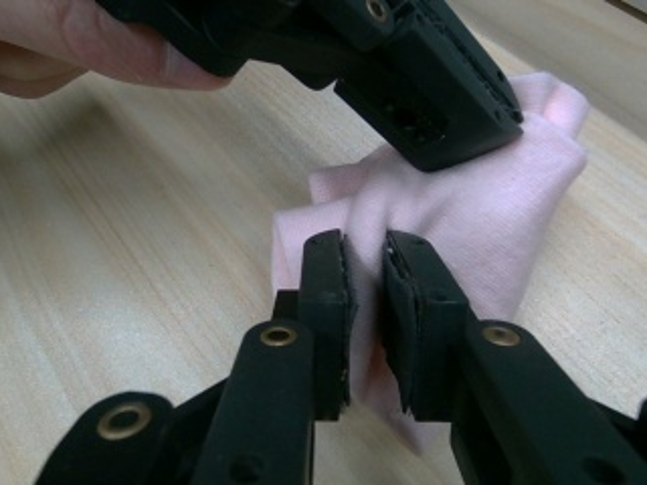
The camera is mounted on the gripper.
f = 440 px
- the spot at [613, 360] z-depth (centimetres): 11.1
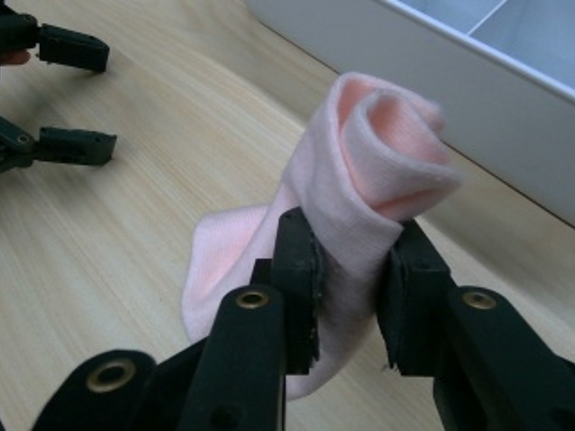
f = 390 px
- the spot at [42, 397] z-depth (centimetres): 20.5
